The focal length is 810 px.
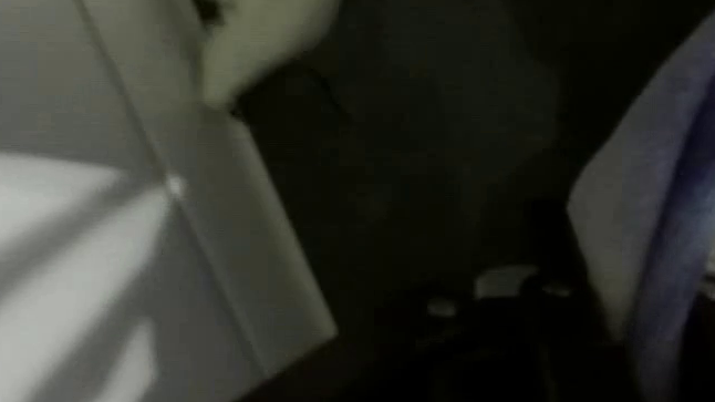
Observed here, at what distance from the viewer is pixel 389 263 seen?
9.11 inches

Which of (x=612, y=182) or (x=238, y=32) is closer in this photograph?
(x=612, y=182)

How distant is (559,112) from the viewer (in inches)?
7.59

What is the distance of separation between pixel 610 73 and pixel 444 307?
0.091 metres

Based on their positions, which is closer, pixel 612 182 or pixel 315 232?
pixel 612 182

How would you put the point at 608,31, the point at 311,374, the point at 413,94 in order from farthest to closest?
the point at 413,94
the point at 608,31
the point at 311,374

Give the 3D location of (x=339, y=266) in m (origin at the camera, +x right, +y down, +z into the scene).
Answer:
(-0.005, 0.019, 0.238)

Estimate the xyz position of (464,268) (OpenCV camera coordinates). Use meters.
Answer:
(0.030, 0.019, 0.224)

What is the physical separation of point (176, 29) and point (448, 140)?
0.247ft

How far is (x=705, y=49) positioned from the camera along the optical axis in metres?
0.129

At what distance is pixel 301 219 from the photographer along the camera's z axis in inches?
9.19

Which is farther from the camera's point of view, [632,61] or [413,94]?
[413,94]

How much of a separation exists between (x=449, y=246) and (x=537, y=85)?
0.176ft

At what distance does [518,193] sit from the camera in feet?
0.680

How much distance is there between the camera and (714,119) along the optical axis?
0.407ft

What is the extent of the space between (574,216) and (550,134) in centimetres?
6.1

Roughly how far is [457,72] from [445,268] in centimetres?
5.9

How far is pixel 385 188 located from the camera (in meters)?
0.219

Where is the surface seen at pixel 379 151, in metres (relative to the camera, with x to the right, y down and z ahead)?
(0.006, -0.013, 0.214)

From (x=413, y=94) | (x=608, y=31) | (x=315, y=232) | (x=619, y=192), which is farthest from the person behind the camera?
(x=315, y=232)

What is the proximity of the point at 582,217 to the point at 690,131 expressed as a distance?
0.91 inches

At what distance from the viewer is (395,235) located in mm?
226

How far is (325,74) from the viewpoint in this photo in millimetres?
207
